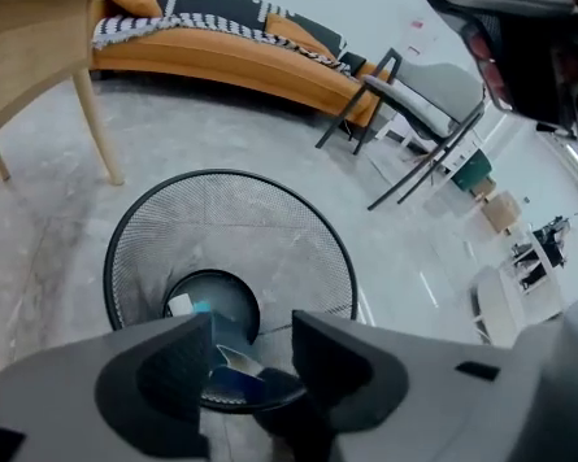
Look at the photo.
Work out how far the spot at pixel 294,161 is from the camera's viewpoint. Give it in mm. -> 817 mm
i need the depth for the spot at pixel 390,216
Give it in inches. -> 35.6 in
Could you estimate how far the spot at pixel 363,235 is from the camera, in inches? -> 28.3 in
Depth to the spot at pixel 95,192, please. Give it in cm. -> 34.8 cm
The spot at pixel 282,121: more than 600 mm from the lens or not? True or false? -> true
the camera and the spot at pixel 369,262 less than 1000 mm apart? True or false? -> true
